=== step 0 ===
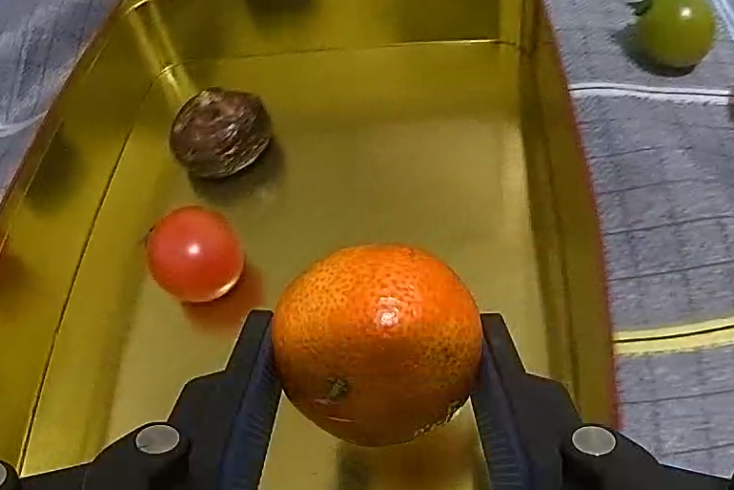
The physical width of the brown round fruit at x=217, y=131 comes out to 40 mm.
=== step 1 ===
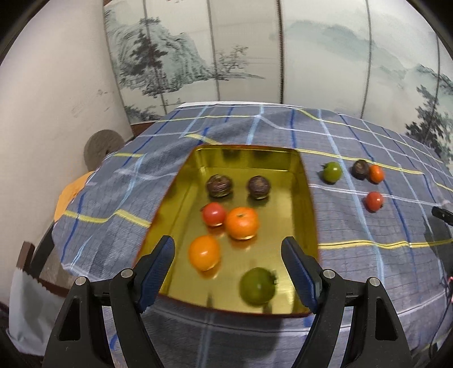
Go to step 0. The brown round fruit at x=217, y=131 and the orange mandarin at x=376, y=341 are 133 mm apart.
